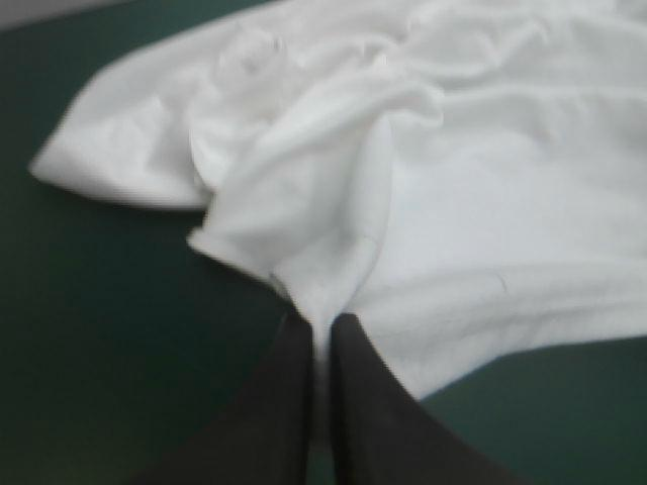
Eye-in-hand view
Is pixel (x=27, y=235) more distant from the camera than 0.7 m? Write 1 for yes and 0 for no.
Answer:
0
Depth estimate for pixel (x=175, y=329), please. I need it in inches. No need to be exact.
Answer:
Maybe 11 in.
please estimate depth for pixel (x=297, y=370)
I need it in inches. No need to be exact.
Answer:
4 in, roughly.
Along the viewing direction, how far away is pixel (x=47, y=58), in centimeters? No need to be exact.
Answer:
About 32 cm from the camera.
